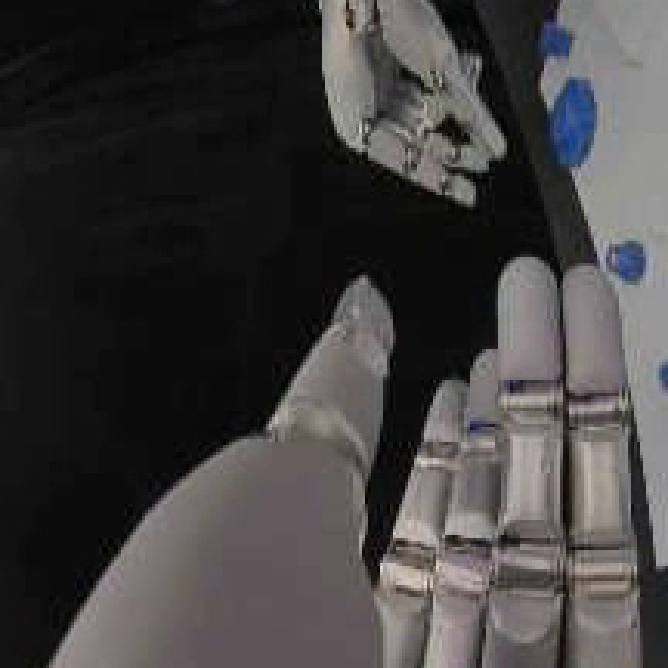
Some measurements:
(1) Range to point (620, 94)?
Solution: Around 0.248 meters.
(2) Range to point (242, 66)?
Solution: Around 1.336 meters.
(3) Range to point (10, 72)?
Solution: Around 1.341 meters.
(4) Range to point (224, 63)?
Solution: Around 1.352 meters.
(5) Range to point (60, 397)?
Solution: Around 0.797 meters.
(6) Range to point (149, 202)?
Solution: Around 1.053 meters.
